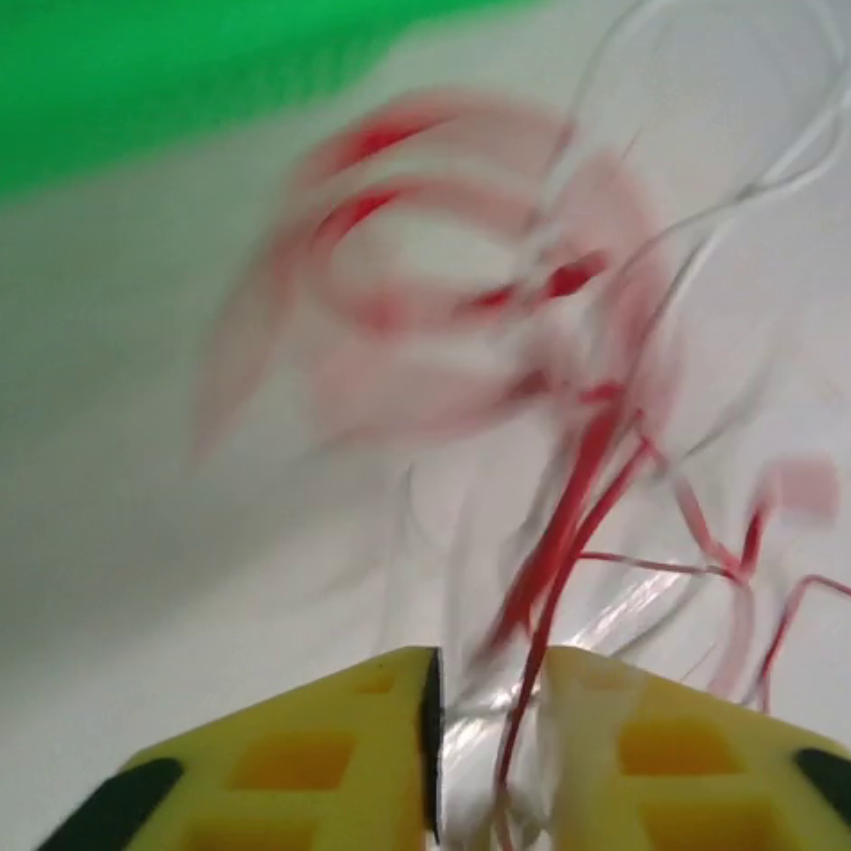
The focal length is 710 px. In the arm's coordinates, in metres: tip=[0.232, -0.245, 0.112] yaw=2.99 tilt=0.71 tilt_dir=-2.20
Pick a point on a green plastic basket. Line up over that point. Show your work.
Green plastic basket: pixel (31, 87)
Spot straight below the gripper: (354, 615)
Offset right in the picture ~ -0.080 m
Offset up in the picture ~ 0.123 m
Picture right, in the arm's axes = (cos(yaw), sin(yaw)) = (cos(2.99), sin(2.99)) = (-0.989, 0.151)
Picture up, in the arm's axes = (-sin(yaw), cos(yaw)) = (-0.151, -0.989)
Move = offset right * picture right + offset up * picture up = -0.080 * (-0.989, 0.151) + 0.123 * (-0.151, -0.989) = (0.061, -0.134) m
New position = tip + move = (0.232, -0.245) + (0.061, -0.134) = (0.293, -0.379) m
Length of the move = sqrt(0.061**2 + (-0.134)**2) = 0.147 m
Already lined up (within 0.02 m)? 0.147 >= 0.02, so no
